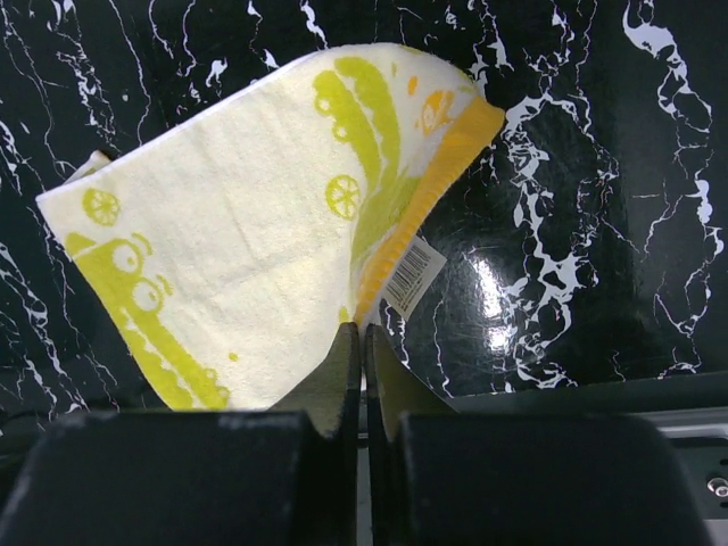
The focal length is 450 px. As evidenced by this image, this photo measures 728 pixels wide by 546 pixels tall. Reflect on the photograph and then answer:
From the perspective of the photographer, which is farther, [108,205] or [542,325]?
[108,205]

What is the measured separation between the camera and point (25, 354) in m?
0.451

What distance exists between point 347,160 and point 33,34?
0.879ft

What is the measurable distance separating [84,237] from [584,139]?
398 millimetres

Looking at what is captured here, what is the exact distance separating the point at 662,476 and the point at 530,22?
0.306 meters

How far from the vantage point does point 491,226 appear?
317 mm

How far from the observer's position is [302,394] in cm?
8.9

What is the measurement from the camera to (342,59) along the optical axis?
0.928 ft

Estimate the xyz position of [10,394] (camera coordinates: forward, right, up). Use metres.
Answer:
(0.475, -0.386, -0.125)

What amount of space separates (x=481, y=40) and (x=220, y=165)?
7.96 inches

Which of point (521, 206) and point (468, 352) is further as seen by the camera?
point (468, 352)

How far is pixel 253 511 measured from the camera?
0.030 metres

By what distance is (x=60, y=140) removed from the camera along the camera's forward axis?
0.364 meters

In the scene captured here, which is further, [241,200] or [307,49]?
[241,200]

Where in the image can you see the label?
[410,279]

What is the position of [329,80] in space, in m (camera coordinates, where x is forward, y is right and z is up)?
(0.289, -0.026, 0.129)

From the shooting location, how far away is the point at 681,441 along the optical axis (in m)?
0.339

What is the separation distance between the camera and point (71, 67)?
34.3 cm
